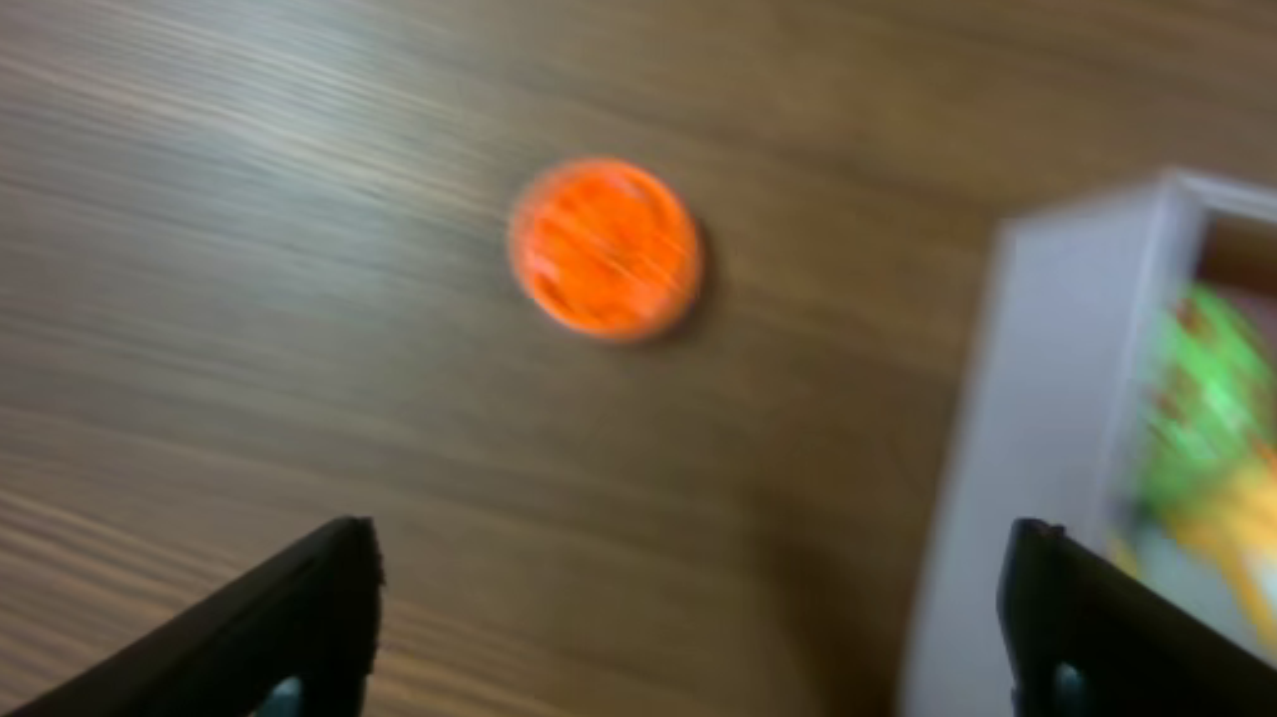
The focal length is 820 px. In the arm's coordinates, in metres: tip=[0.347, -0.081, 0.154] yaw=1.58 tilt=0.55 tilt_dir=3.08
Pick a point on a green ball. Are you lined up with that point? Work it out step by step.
Green ball: pixel (1210, 407)
Going straight down, the gripper lands at: (672, 421)
Offset right in the image ≈ 0.134 m
Offset up in the image ≈ 0.011 m
Image right, in the arm's axes = (cos(yaw), sin(yaw)) = (cos(1.58), sin(1.58)) = (-0.009, 1.000)
Image up, in the arm's axes = (-sin(yaw), cos(yaw)) = (-1.000, -0.009)
Move = offset right · image right + offset up · image up = 0.134 · (-0.009, 1.000) + 0.011 · (-1.000, -0.009) = (-0.012, 0.134) m
Target = tip + move = (0.347, -0.081) + (-0.012, 0.134) = (0.335, 0.053) m
Length of the move = √((-0.012)² + 0.134²) = 0.135 m
Lined up (within 0.02 m)? 0.135 ≥ 0.02, so no
